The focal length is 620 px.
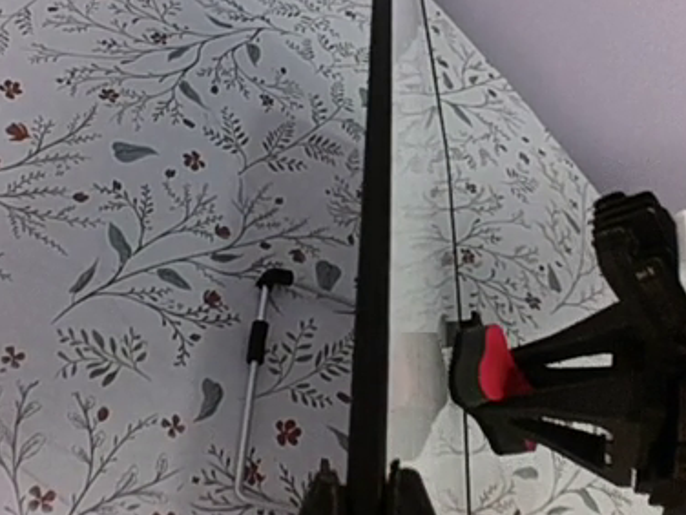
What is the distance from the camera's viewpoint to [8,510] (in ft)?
0.827

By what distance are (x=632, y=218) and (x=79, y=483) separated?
27.2 cm

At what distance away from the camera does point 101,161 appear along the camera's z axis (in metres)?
0.387

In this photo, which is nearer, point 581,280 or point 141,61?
point 141,61

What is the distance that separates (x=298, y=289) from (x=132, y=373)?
0.132 meters

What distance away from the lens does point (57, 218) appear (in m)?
0.349

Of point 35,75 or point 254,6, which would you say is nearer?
point 35,75

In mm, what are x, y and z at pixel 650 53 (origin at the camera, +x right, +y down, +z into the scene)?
(381, -243, 674)

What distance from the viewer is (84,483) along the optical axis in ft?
0.916

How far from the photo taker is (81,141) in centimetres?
38.7

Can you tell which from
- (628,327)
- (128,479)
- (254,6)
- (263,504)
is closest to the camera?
(628,327)

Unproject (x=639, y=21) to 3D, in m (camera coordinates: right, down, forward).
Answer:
(0.369, -0.285, 0.670)

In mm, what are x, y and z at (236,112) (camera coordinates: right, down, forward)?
(-85, -114, 480)

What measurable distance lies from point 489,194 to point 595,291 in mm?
150

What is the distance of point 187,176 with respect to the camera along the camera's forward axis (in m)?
0.419

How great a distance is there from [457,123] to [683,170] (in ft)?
1.013

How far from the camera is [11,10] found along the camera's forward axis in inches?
16.27

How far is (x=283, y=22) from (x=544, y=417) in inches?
18.63

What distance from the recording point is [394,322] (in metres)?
0.119

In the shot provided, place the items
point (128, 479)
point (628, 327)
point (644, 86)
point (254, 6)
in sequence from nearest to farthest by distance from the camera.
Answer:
point (628, 327) → point (128, 479) → point (254, 6) → point (644, 86)

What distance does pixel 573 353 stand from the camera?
0.265m

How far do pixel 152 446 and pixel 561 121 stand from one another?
2.226ft
